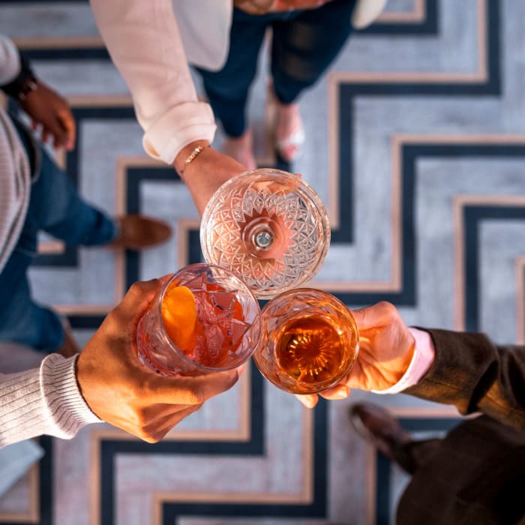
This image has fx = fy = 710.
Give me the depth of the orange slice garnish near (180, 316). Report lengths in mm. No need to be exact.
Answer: 591
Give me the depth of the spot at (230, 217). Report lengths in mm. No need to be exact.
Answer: 665
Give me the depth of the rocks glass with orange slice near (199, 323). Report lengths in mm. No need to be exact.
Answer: 608
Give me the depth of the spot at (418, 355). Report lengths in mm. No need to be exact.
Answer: 706
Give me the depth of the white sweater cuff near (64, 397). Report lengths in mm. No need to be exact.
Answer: 633
